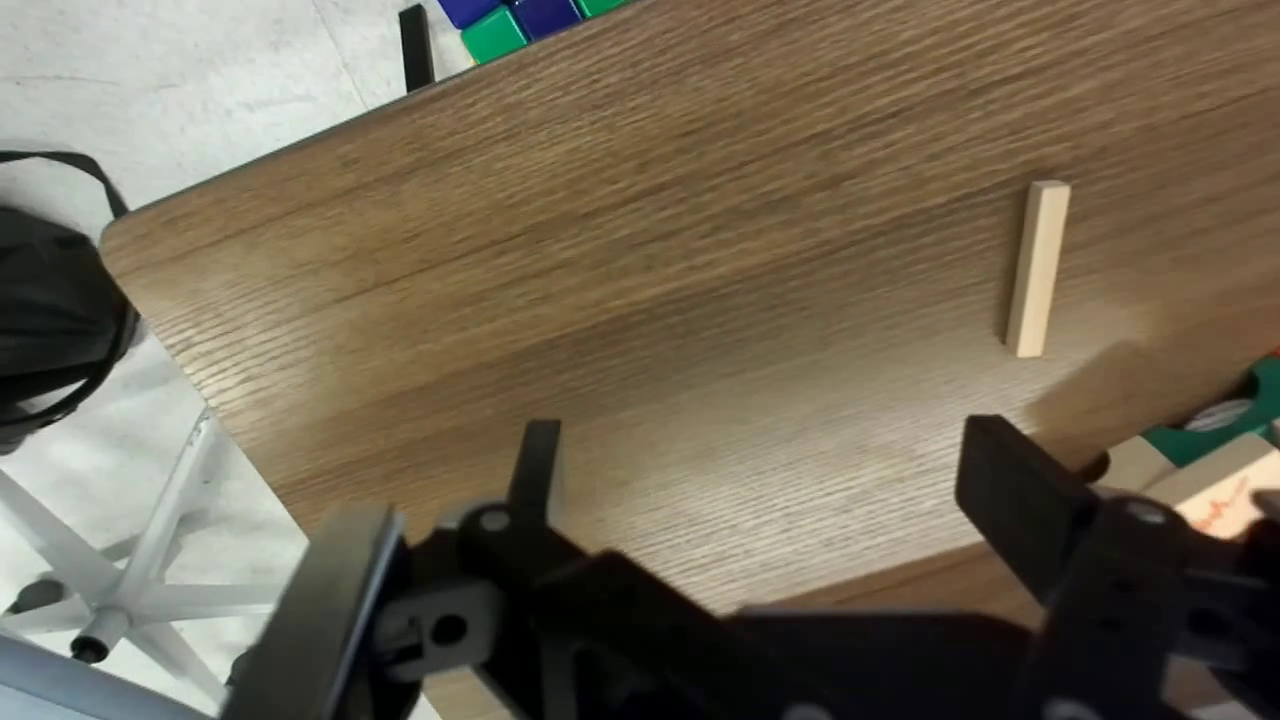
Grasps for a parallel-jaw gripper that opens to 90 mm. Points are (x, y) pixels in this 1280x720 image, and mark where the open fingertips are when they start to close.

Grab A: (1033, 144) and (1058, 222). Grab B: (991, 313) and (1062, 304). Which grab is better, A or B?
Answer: B

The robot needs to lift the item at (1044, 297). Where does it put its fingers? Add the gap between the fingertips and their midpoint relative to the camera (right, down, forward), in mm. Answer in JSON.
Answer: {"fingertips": [[968, 265], [1100, 251]], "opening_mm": 51, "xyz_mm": [153, -41, 288]}

